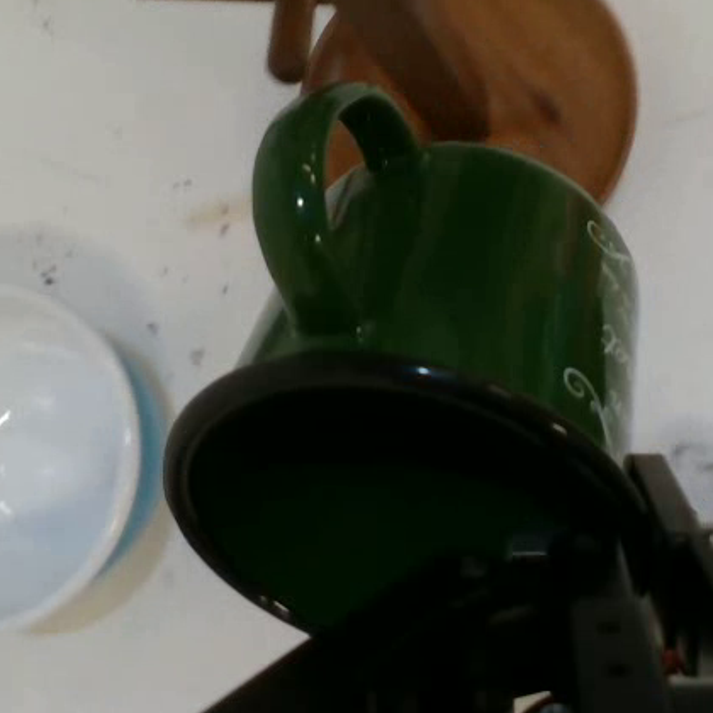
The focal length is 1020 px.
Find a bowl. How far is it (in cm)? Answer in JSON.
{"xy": [5, 457], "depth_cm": 48.2}
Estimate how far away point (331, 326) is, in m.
0.150
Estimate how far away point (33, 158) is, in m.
0.522
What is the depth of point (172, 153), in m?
0.502
